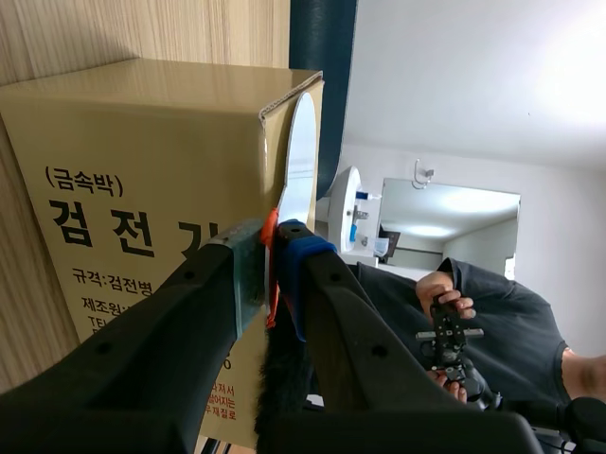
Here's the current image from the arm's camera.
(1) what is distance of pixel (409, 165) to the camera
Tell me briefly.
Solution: Maybe 2.59 metres.
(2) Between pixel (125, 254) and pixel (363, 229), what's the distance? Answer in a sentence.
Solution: My estimate is 2.49 metres.
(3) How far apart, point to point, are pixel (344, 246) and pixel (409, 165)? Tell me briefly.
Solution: Around 0.75 metres, point to point.
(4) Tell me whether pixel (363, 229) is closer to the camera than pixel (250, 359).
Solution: no
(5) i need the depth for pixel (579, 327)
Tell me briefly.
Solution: About 2.23 metres from the camera.
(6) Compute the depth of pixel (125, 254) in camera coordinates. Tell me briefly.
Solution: 0.15 metres from the camera.
